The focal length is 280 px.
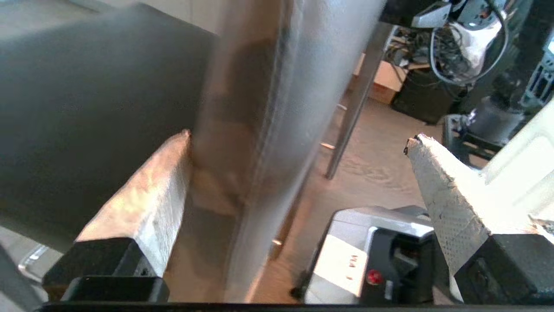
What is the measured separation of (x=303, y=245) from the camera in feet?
2.924

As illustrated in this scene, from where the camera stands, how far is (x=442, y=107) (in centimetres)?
143.1

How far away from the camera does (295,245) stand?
884mm

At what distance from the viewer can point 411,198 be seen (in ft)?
3.813
